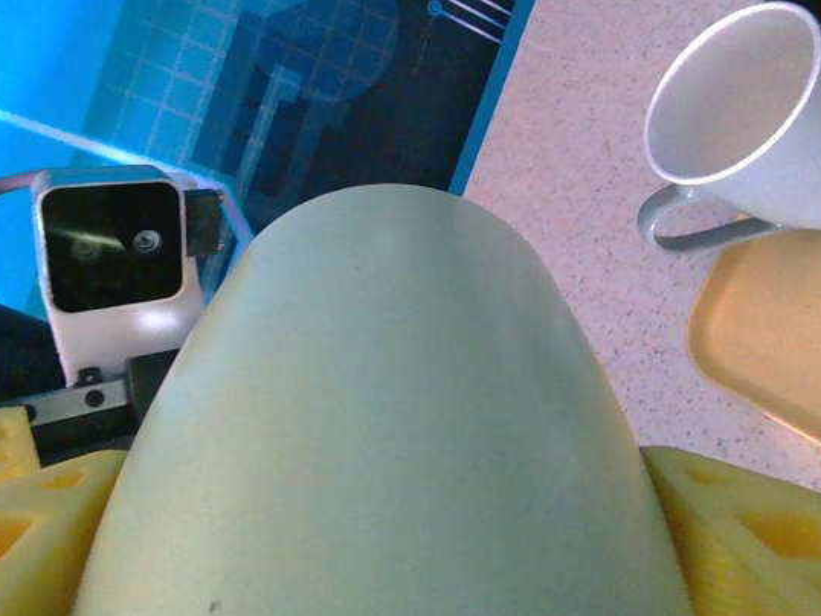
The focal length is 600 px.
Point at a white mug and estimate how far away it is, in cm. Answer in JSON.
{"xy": [753, 121], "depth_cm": 25.8}
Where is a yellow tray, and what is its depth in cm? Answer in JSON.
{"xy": [775, 314], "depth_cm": 30.6}
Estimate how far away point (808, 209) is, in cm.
26.3
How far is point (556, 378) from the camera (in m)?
0.078
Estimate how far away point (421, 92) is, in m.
0.722
